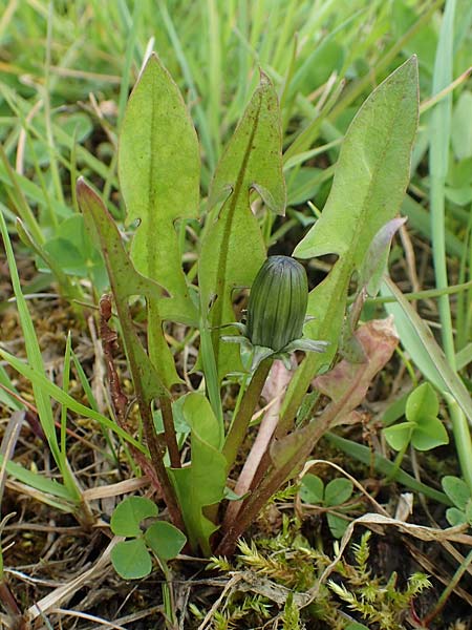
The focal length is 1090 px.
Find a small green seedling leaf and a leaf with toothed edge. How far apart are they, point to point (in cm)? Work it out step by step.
Small green seedling leaf: at (419, 422), depth ≈ 21.2 cm
Leaf with toothed edge: at (238, 218), depth ≈ 18.5 cm
Gap in the image plane ≈ 5.1 cm
Depth gap = 21.2 - 18.5 = 2.7 cm
Distance = √(gap in the image plane² + depth gap²) = √(5.1² + 2.7²) = 5.8 cm
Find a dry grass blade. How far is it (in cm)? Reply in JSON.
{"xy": [71, 586], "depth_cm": 19.4}
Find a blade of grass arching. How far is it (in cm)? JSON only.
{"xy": [65, 390], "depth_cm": 19.4}
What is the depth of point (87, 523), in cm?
20.4
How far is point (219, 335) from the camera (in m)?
0.195
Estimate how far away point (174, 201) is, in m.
0.183
